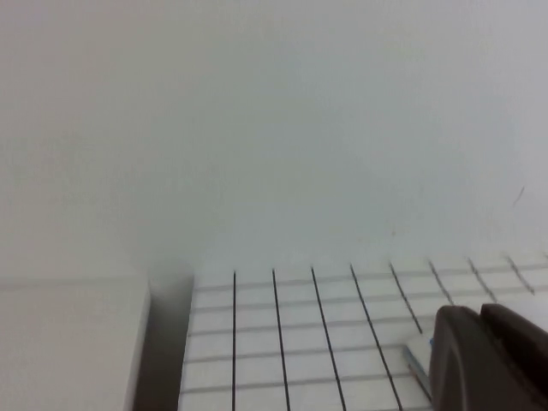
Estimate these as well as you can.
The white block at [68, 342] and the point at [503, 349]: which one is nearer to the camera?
Pretty sure it's the point at [503, 349].

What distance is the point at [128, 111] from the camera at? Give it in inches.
The depth is 21.7 in.

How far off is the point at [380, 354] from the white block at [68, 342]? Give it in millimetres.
It's about 332 mm.

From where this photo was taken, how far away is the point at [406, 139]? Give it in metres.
The point at [406, 139] sits about 0.588 m away.

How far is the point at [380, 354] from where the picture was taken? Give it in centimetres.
Estimated at 52.4 cm.

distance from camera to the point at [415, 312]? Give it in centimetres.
57.8 cm, roughly.

